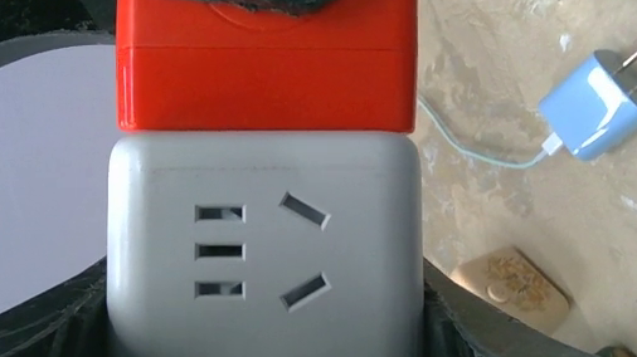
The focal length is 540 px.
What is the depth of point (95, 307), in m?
0.095
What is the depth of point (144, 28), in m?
0.103
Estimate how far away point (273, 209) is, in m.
0.092
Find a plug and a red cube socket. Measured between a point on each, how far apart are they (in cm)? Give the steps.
Plug: pixel (264, 220), depth ~ 9.2 cm
Red cube socket: pixel (228, 68), depth ~ 10.2 cm
Difference across the image ~ 2.9 cm
Depth difference = 10.2 - 9.2 = 1.0 cm
Straight-line distance = sqrt(difference across the image**2 + depth difference**2) = sqrt(2.9**2 + 1.0**2) = 3.1 cm
